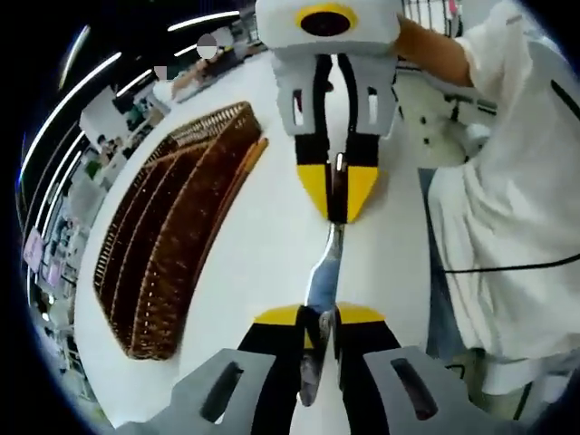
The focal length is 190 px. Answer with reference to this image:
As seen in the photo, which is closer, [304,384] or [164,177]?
[304,384]

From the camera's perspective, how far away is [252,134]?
24.3cm

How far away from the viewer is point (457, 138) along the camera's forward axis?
1011mm

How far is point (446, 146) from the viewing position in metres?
1.013

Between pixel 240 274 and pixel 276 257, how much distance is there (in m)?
0.036

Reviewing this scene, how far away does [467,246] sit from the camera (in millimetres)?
226

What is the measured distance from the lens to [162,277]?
13.1cm

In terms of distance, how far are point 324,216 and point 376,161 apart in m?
0.058

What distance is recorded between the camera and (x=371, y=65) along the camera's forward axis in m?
0.090

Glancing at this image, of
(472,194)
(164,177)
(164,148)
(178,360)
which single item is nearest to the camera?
(178,360)

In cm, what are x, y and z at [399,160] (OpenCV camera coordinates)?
(9.1, -6.4, 17.2)

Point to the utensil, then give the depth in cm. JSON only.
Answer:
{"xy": [323, 273], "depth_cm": 13.8}

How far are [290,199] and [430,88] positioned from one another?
8.029 ft

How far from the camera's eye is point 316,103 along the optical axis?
11.5 cm

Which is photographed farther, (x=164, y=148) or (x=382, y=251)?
(x=164, y=148)

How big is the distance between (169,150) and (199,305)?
35.9 centimetres

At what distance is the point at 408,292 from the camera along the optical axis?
114 millimetres

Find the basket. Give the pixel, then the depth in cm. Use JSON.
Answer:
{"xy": [168, 227], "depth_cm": 14.0}

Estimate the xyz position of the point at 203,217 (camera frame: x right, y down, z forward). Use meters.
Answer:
(-0.111, -0.006, 0.179)

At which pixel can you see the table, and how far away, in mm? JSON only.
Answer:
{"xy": [245, 245], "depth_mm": 168}

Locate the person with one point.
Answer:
(507, 208)
